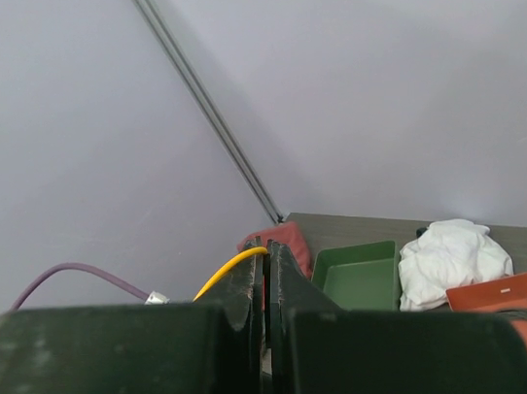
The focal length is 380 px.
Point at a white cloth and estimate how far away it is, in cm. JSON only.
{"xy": [455, 253], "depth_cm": 69.4}
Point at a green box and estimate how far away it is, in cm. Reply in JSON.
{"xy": [358, 275], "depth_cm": 84.6}
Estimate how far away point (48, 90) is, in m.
0.716
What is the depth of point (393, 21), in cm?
60.4
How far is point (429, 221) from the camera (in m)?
0.875
